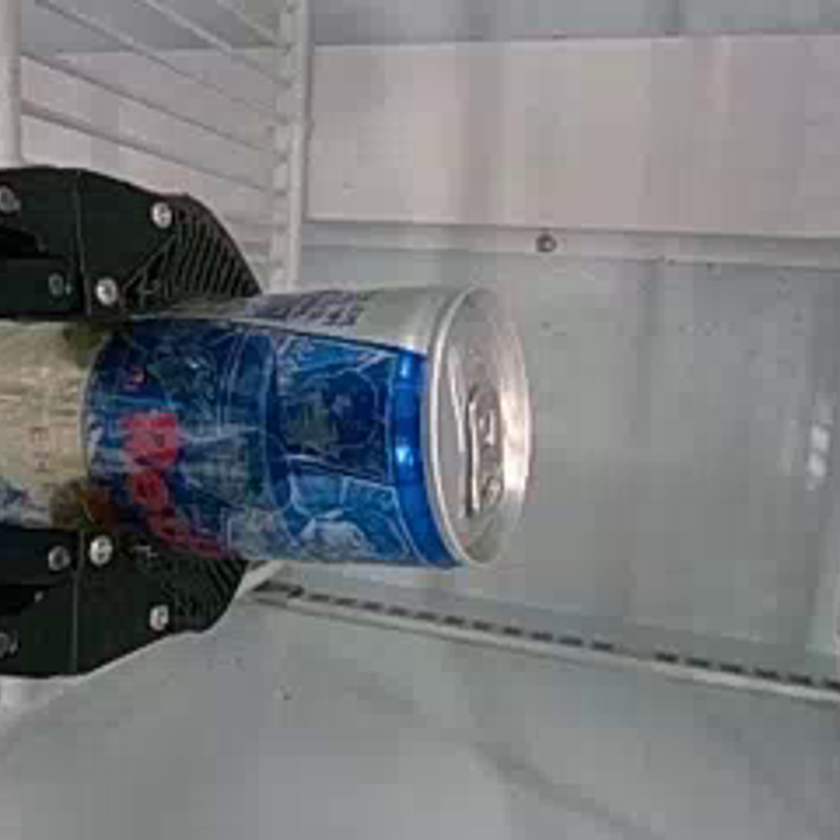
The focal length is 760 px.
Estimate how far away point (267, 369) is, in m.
0.133
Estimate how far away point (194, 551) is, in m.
0.146
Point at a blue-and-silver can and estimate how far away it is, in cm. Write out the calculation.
Location: (285, 428)
Edges: (201, 309), (201, 551)
Size in the image = 551 - 309 = 242 px
True size ~ 4.5 cm
Depth = focal length * true size / size in the image = 760 * 4.5 / 242 = 14.1 cm
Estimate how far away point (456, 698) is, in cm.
29.7
